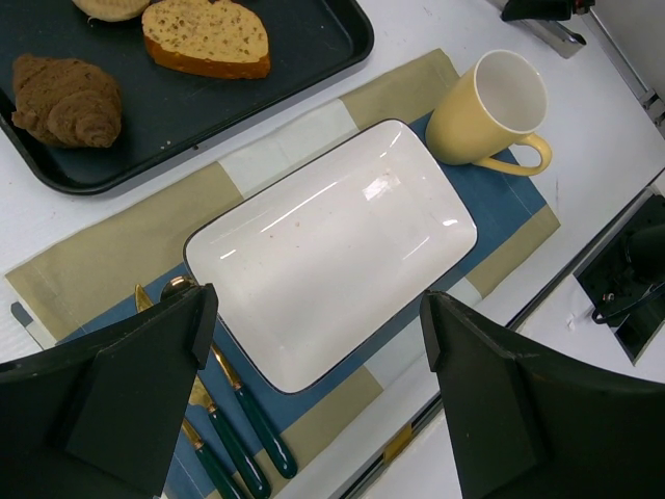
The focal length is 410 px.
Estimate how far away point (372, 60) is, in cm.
43.9
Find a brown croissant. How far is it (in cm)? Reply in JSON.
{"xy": [68, 101], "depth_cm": 28.1}
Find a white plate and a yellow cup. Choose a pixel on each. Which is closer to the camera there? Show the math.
White plate: at (310, 264), depth ~ 36.0 cm
Yellow cup: at (500, 106), depth ~ 40.5 cm
Comparison: 36.0 < 40.5
Answer: white plate
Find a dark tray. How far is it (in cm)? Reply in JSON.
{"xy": [174, 109], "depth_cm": 36.2}
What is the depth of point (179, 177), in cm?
34.9
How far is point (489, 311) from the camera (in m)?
0.420
